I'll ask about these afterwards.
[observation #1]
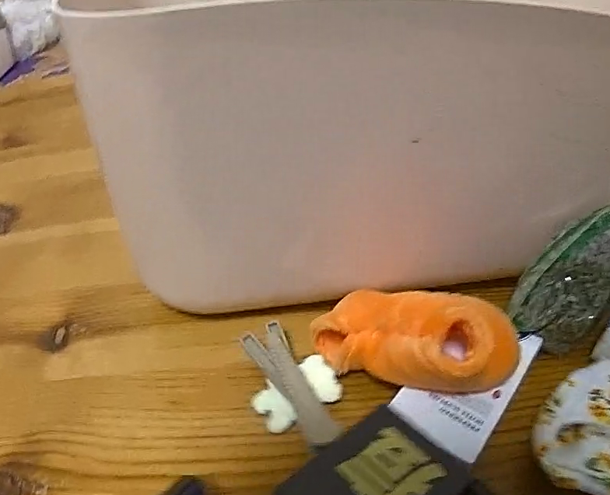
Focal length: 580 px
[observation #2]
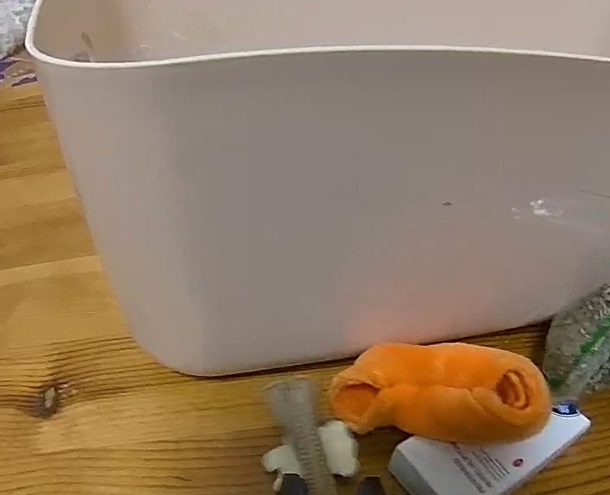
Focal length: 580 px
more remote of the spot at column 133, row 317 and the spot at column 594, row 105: spot at column 133, row 317
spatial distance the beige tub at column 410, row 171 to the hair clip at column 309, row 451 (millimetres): 79
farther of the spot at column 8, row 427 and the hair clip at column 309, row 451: spot at column 8, row 427
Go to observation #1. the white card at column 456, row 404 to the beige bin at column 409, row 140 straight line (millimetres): 79
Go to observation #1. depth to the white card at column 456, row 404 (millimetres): 164
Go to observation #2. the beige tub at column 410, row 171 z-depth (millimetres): 137
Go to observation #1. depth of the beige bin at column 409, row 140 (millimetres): 165
